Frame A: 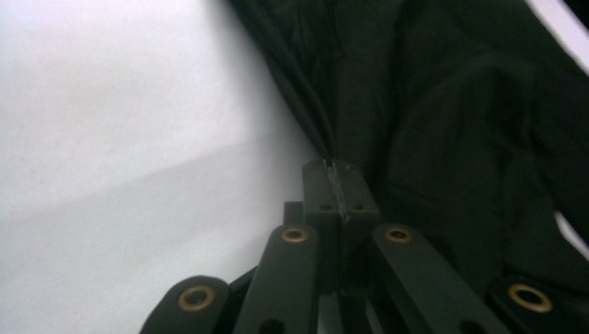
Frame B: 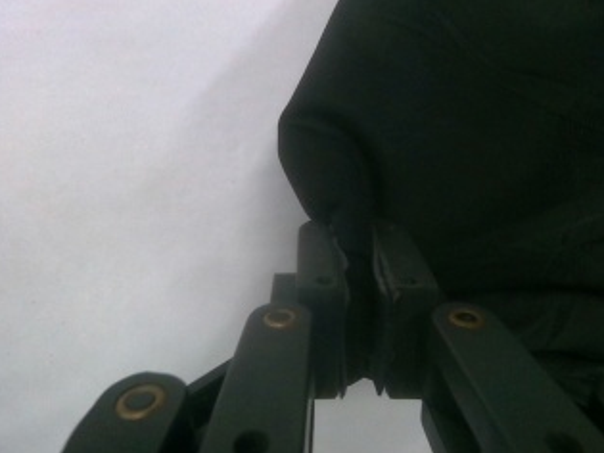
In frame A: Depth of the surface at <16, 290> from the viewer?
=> That's 3.8 inches.
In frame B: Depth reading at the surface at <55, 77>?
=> 5.2 inches or so.
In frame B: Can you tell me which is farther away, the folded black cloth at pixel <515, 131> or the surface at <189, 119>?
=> That's the folded black cloth at pixel <515, 131>.
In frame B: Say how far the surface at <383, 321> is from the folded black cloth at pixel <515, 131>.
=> 4.8 inches or so.
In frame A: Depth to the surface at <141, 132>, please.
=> 5.2 inches, roughly.
